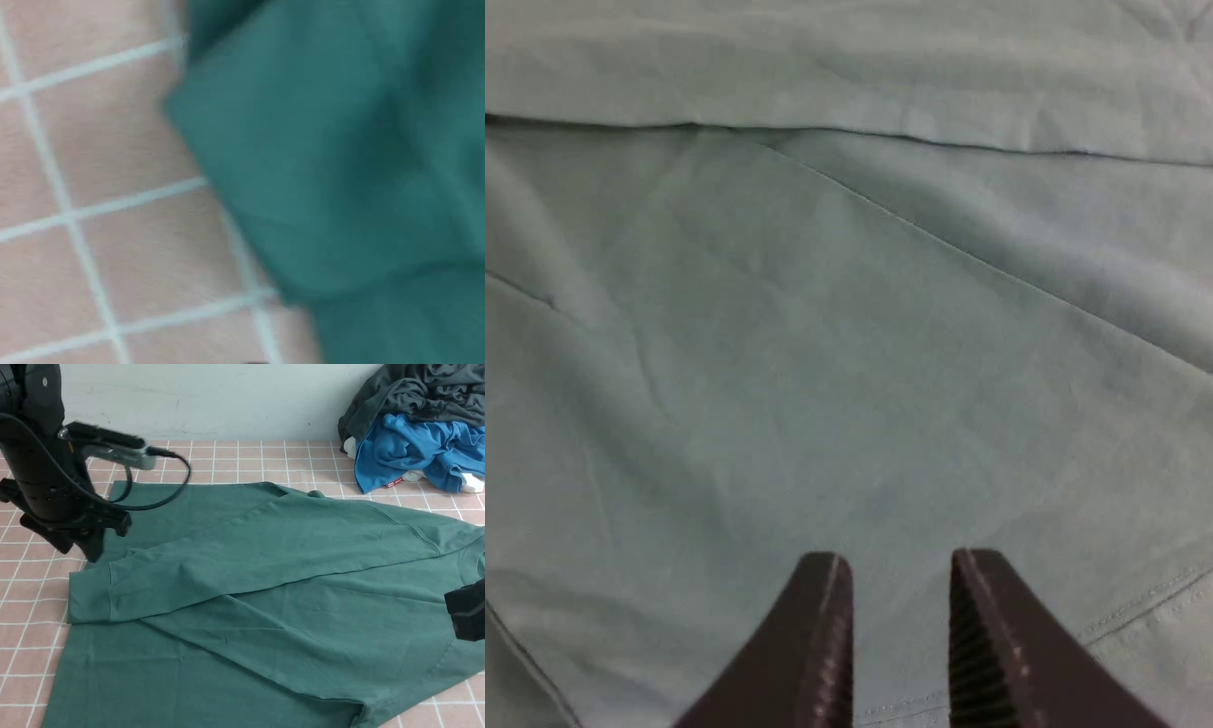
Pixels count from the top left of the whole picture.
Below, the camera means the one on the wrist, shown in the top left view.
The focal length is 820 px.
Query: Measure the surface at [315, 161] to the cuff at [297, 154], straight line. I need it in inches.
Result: 0.2 inches
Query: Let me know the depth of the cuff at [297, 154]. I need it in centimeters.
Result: 24.5 centimeters
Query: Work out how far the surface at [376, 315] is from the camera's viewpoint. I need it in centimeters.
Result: 25.1 centimeters
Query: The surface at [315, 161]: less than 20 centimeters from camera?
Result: no
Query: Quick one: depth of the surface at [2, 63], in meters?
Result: 0.261 meters
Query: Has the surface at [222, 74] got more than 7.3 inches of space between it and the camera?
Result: yes
